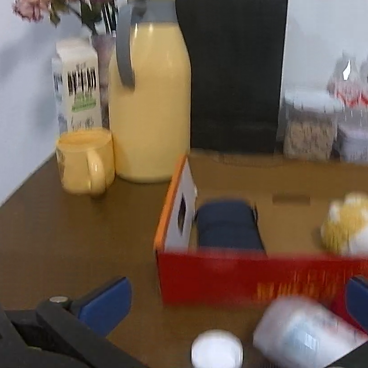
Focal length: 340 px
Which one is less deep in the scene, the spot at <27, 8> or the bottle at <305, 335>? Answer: The bottle at <305, 335>.
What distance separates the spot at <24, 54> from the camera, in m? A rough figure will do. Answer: 0.74 meters.
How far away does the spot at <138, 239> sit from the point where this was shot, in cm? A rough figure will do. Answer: 41 centimeters.
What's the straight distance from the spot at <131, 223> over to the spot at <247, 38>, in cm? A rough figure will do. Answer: 39 centimeters.
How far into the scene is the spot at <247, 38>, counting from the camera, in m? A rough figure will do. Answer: 0.57 meters.
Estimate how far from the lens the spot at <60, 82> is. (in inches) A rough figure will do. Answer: 23 inches.
